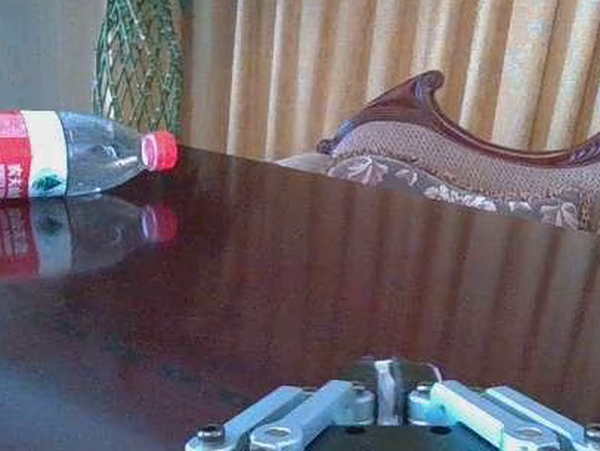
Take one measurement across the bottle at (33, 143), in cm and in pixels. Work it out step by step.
True span ≈ 6.1 cm
Edges: (33, 111), (33, 197)
Span in pixels = 197 - 111 = 86 px
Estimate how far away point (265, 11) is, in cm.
246.5
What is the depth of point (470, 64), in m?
2.171
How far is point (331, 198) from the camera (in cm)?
52.1
